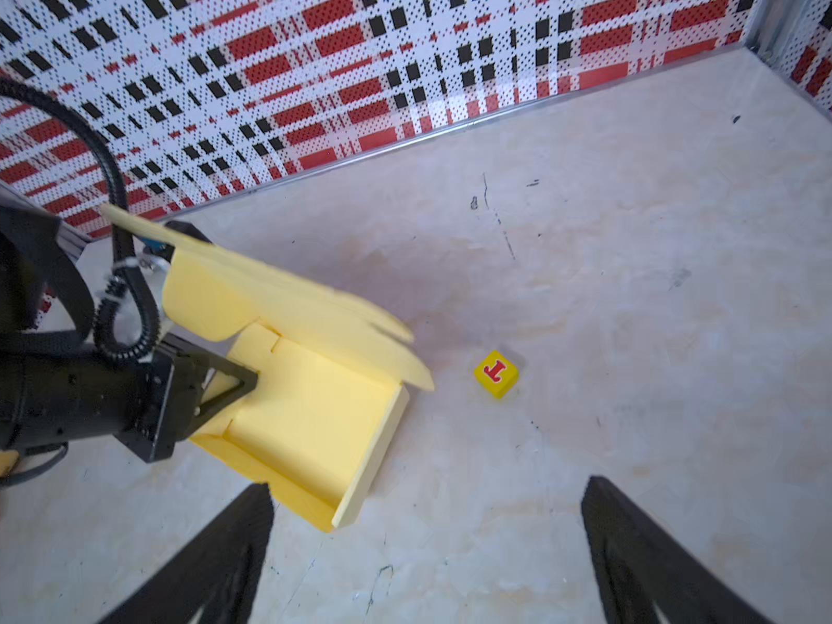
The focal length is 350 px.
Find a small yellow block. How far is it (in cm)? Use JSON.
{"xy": [495, 371], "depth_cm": 31.0}
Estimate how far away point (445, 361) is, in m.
0.350
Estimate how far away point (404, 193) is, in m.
0.494
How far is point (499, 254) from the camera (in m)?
0.397
